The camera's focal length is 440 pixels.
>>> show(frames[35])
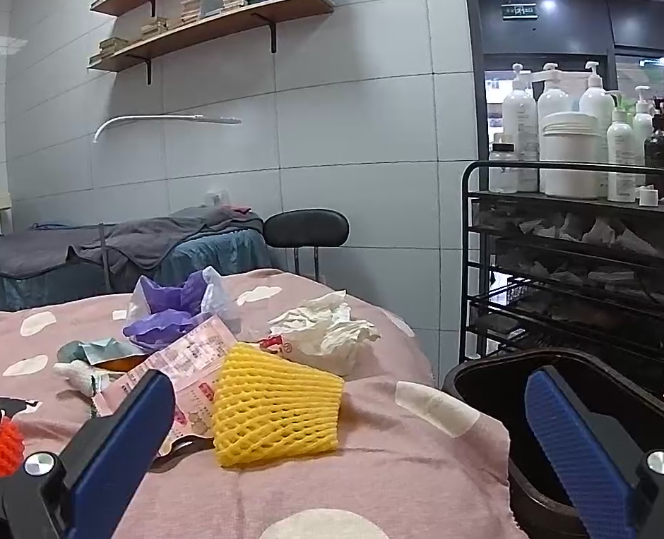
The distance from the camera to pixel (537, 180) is eighty-four centimetres.
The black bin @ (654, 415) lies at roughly thirty-five centimetres from the camera.
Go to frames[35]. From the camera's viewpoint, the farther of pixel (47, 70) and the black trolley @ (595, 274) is pixel (47, 70).
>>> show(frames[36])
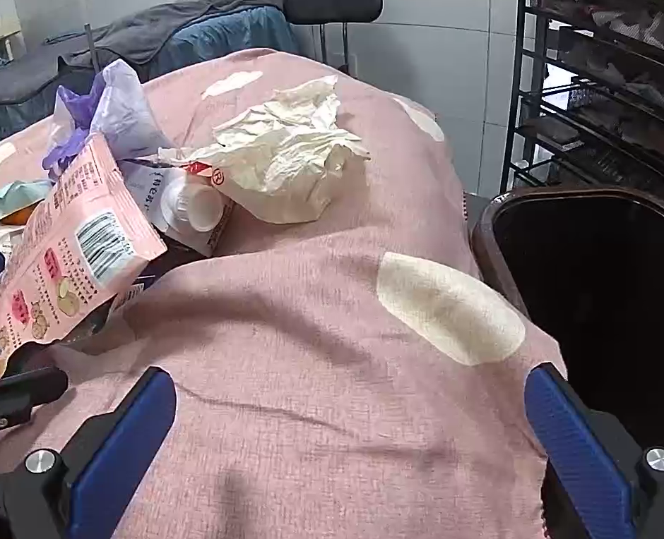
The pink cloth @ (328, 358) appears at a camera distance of sixteen centimetres.
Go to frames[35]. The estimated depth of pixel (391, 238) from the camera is one hundred fifty-one centimetres.
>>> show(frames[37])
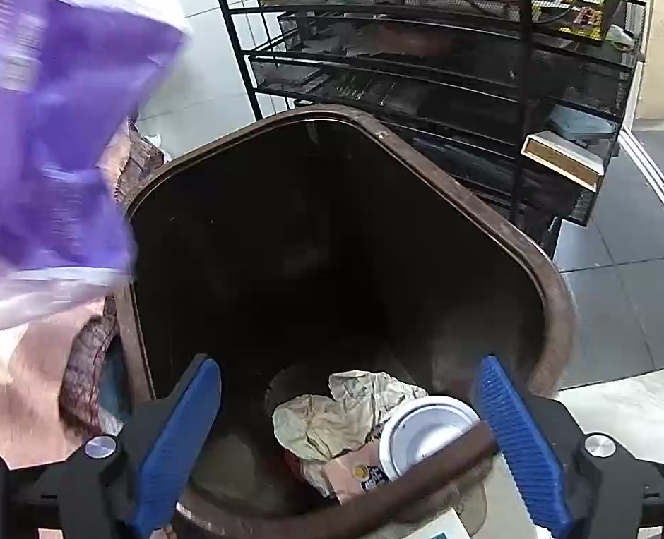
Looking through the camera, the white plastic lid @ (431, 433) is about thirty-four centimetres away.
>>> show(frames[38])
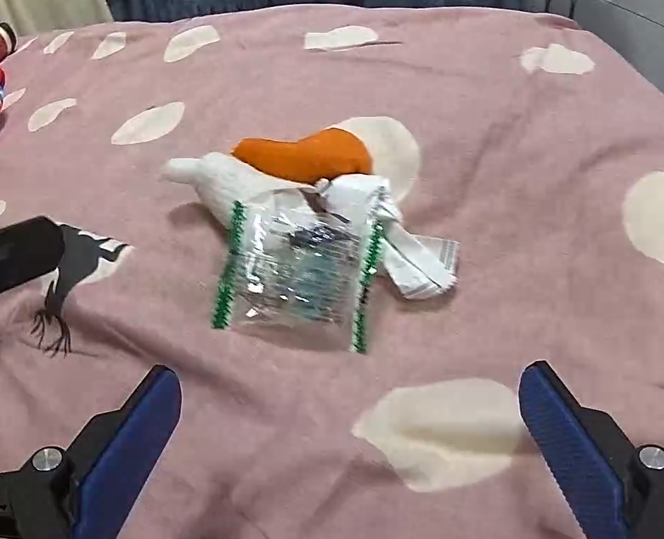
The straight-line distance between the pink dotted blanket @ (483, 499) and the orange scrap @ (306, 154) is nineteen centimetres.
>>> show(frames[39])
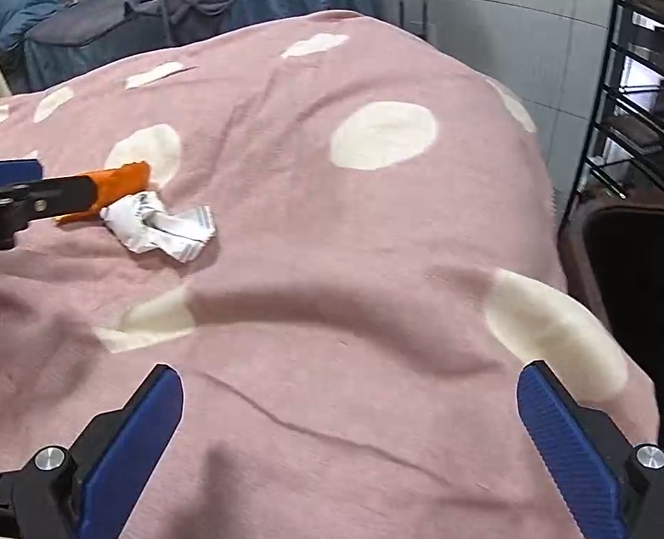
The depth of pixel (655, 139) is fifty-three centimetres.
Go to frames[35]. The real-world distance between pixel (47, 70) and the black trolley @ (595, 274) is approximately two hundred eighty-nine centimetres.
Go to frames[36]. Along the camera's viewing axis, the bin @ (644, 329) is thirty-five centimetres out.
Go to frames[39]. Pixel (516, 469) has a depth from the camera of twelve centimetres.
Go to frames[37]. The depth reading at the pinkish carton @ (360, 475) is thirty-six centimetres.
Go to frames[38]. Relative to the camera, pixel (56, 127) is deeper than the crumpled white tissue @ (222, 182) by seventeen centimetres.
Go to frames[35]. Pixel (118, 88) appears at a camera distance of one hundred eighty-four centimetres.
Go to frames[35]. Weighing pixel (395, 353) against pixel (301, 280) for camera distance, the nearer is pixel (395, 353).
